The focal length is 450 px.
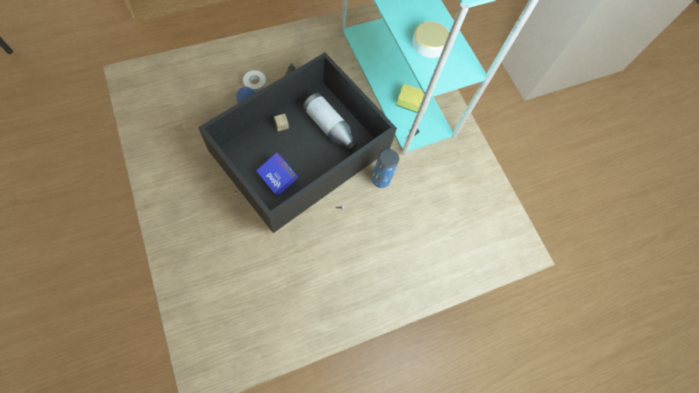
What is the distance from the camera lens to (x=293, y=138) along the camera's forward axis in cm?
124.7

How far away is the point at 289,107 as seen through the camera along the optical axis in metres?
1.28

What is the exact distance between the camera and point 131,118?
1.23 m

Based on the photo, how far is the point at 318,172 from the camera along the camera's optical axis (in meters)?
1.21

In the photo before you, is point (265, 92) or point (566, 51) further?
point (566, 51)

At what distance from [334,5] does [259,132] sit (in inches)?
55.32

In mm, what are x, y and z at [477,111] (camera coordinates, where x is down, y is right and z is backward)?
(-413, 626, -2180)

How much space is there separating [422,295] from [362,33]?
0.82m

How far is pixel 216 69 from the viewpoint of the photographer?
131.7cm

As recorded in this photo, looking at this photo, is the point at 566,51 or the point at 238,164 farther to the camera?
the point at 566,51

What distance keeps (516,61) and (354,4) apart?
2.915 ft

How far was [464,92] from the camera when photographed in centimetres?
221.8

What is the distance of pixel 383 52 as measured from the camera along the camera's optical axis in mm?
1382

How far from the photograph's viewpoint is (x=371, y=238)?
3.800 ft

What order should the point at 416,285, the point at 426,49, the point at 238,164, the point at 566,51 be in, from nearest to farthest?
1. the point at 426,49
2. the point at 416,285
3. the point at 238,164
4. the point at 566,51

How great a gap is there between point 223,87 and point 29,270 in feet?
3.74

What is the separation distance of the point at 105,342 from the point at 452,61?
1547 mm

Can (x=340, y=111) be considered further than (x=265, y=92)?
Yes

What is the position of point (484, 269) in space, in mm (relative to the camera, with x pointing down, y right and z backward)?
(188, 347, -1151)

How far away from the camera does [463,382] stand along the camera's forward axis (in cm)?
170.0

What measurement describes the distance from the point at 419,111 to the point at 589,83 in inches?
66.47

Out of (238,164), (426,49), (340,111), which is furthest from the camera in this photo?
(340,111)

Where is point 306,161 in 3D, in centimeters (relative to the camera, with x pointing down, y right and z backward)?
(-9.5, -11.6, -122.3)
